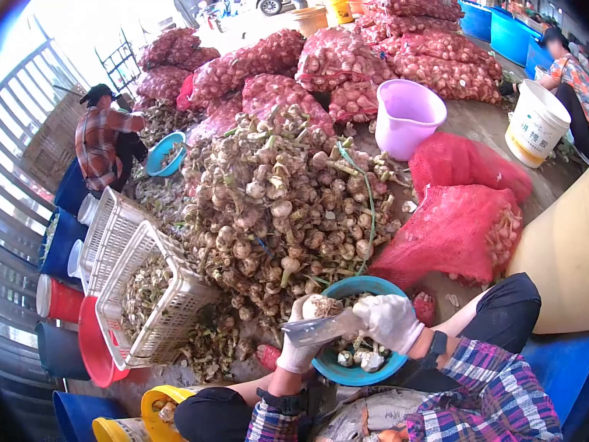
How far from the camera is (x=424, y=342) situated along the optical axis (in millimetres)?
268

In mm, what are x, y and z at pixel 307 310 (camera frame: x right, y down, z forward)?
(22, 148, 355)

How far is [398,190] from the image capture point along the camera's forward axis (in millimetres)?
803

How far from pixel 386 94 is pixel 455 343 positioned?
85.6cm

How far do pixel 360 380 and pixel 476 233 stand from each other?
20.03 inches

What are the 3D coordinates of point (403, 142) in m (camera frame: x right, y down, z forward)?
(0.388, -0.280, 0.703)

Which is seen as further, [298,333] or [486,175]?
[486,175]

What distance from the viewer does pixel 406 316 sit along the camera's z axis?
306 millimetres

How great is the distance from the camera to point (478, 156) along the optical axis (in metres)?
0.553

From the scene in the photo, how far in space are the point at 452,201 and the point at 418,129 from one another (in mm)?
273

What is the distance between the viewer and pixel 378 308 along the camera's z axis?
31.4 cm

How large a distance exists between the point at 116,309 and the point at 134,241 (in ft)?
1.184

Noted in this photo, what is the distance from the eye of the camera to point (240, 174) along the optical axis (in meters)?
0.604

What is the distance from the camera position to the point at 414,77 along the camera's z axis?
0.876 metres

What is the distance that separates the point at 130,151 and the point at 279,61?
1106mm

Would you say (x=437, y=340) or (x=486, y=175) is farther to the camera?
(x=486, y=175)

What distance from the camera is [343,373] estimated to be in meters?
0.498

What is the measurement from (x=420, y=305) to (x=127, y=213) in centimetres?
120.8

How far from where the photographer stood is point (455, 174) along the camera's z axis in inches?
22.96

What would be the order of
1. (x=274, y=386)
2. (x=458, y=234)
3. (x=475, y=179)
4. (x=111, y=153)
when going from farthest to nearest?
(x=111, y=153)
(x=475, y=179)
(x=458, y=234)
(x=274, y=386)

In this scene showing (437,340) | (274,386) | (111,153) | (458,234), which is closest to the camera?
(437,340)

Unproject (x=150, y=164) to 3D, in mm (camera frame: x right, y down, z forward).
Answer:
(-1006, -393, 1307)

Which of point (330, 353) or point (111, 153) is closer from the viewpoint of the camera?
point (330, 353)
